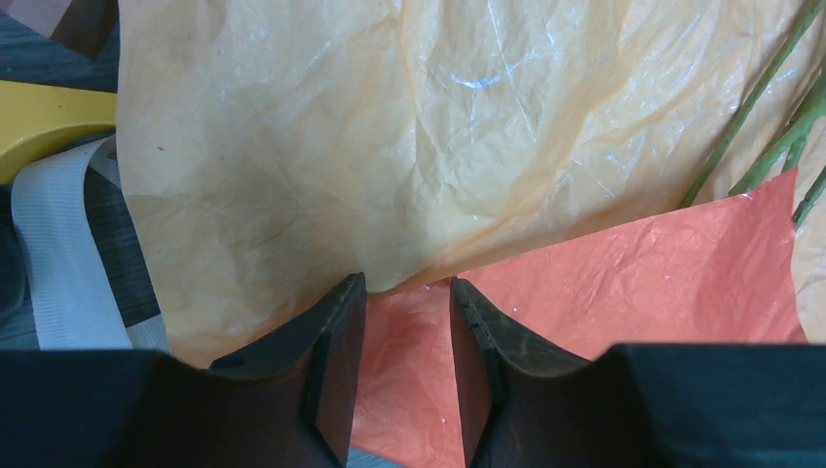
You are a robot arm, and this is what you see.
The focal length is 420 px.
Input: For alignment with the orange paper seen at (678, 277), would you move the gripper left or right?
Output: Right for the orange paper seen at (678, 277).
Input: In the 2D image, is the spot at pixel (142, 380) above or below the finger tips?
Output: In the 2D image, the spot at pixel (142, 380) is below the finger tips.
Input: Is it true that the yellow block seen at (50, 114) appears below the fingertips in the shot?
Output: No.
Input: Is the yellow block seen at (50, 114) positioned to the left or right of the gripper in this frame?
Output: I'm going with left.
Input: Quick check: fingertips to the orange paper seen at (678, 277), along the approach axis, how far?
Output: 0.5 in forward.
